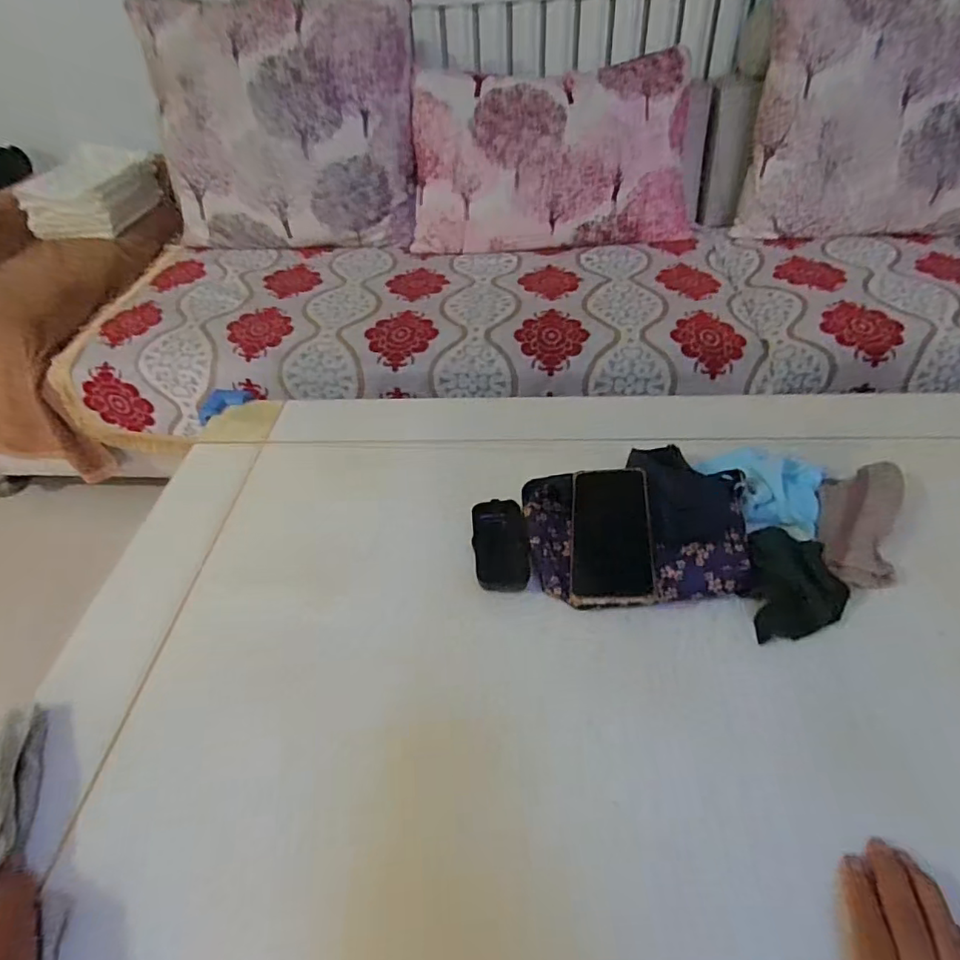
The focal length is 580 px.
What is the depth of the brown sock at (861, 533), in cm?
56.9
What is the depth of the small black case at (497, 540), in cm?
57.2
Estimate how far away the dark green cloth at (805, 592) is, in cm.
52.4
